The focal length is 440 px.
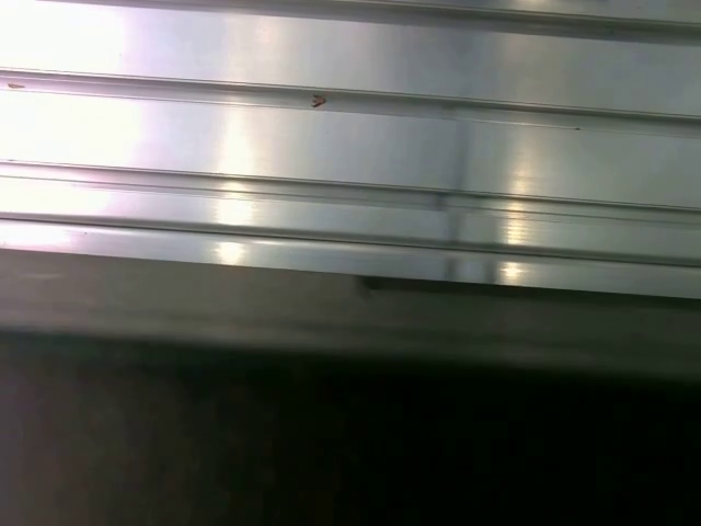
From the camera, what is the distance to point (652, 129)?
0.193 metres

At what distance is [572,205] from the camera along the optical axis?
0.661ft

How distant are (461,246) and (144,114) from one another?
15.8 centimetres

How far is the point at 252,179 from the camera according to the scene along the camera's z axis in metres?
0.198

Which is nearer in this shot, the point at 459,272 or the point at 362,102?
the point at 362,102

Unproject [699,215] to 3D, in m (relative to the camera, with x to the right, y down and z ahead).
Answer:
(0.162, -0.024, 0.198)

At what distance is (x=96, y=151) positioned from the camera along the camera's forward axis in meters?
0.193

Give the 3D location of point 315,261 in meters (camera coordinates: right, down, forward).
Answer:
(-0.016, -0.003, 0.212)

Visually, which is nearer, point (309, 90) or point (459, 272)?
point (309, 90)

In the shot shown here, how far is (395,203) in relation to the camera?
201 millimetres

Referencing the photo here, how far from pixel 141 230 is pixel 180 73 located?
75 mm

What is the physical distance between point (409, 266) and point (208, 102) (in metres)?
0.119

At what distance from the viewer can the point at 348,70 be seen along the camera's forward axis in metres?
0.190

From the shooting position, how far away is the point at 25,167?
0.195 meters

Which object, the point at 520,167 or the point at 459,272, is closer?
the point at 520,167

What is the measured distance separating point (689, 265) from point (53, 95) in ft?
1.017

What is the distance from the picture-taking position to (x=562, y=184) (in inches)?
7.71

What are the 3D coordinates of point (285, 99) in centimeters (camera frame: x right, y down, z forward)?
(-2.8, -7.5, 19.2)

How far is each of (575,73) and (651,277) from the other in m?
0.106

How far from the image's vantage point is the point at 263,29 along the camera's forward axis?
189mm
